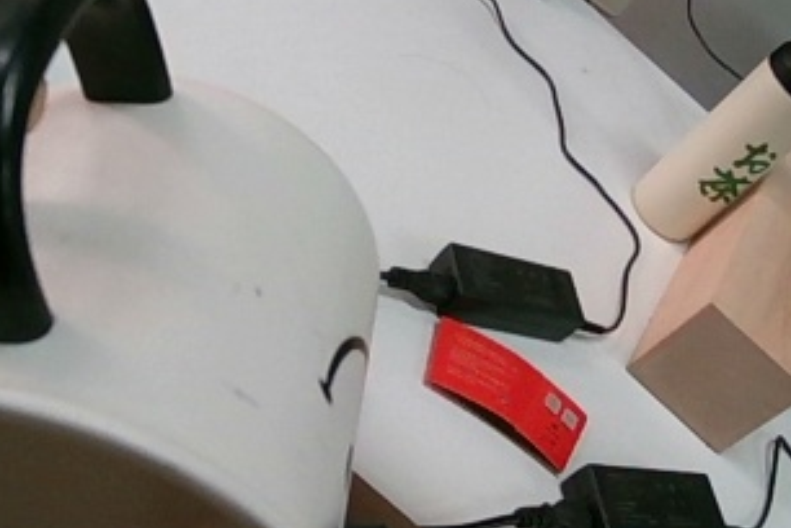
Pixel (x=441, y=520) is 0.000 m above the work surface.
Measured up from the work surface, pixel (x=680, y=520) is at 0.028 m.
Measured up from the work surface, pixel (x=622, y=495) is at 0.027 m.
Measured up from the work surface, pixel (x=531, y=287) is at 0.029 m.
